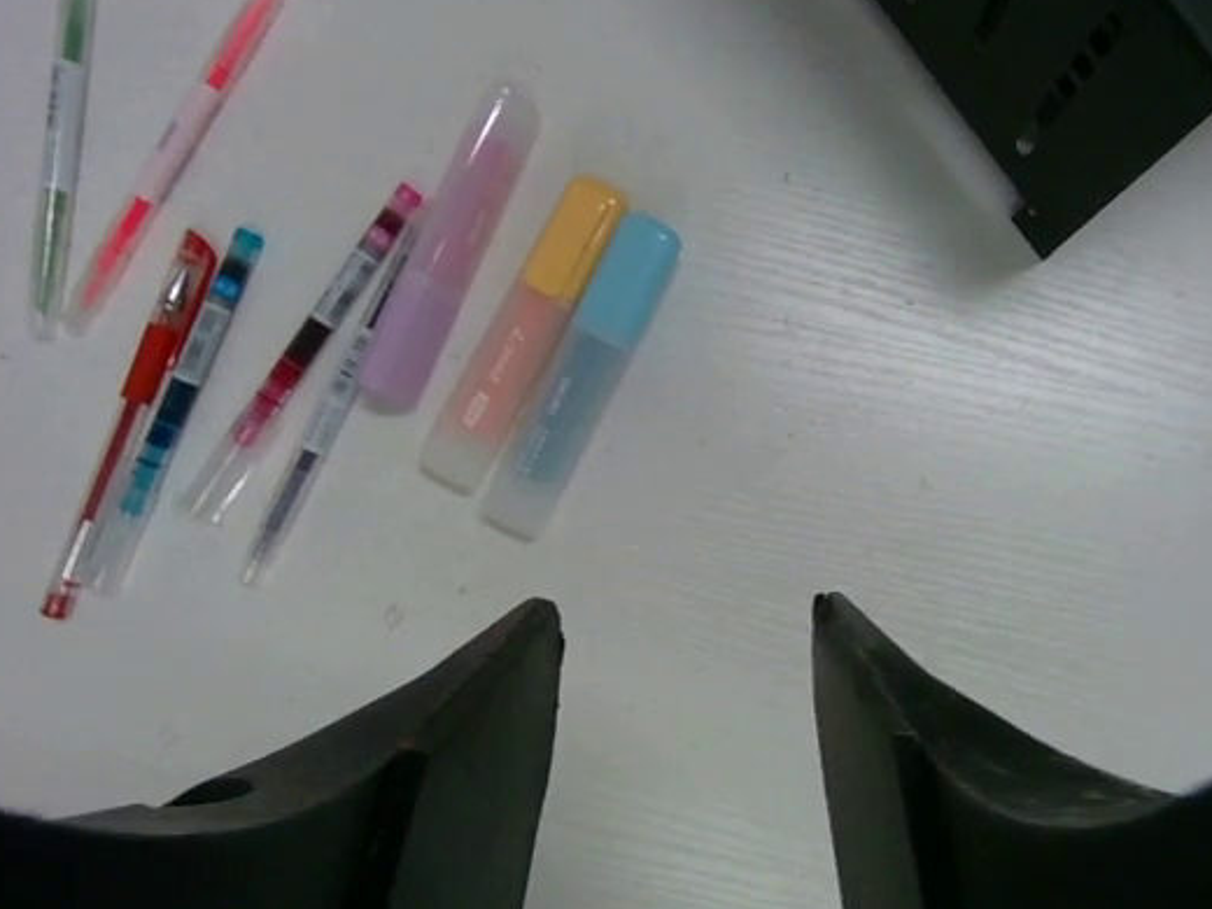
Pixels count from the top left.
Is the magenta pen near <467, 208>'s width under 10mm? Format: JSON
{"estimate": false}
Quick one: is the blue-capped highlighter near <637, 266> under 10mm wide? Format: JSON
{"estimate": false}
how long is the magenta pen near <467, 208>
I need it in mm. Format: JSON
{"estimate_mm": 125}
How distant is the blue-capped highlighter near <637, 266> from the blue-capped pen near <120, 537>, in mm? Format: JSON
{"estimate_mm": 212}
